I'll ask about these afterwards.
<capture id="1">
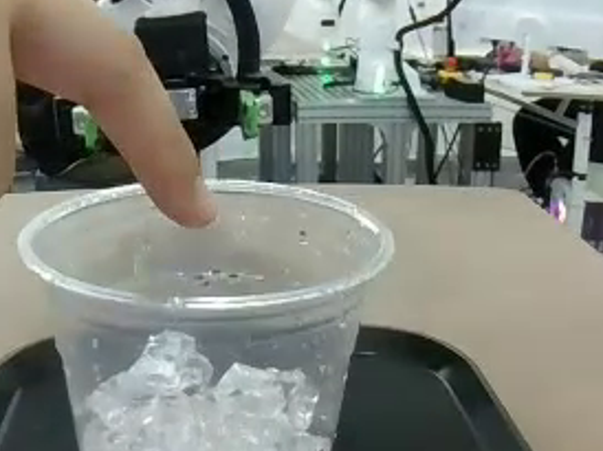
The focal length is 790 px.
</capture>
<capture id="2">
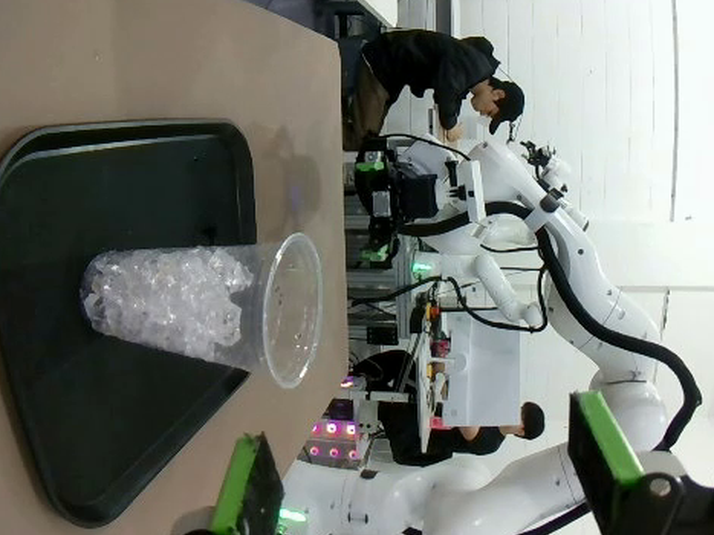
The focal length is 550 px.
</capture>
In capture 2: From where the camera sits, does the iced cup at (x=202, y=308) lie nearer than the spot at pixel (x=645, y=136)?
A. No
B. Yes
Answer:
B
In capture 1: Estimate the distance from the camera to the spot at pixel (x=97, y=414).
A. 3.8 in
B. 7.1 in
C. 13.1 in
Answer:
B
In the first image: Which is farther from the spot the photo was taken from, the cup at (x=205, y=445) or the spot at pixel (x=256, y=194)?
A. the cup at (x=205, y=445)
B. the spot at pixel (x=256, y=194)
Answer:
B
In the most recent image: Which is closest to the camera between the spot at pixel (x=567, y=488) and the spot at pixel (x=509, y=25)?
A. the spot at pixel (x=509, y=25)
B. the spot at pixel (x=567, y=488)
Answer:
B
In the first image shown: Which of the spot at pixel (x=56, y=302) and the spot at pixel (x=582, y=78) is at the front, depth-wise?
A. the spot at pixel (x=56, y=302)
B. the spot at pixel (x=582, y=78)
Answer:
A
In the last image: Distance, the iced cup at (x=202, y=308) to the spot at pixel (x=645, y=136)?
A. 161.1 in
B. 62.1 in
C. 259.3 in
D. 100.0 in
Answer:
A
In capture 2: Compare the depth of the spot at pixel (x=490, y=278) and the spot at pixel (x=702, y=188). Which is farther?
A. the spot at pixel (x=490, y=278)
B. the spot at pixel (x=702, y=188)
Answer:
B
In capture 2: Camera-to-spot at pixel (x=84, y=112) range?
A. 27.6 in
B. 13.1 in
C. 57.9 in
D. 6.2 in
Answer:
B
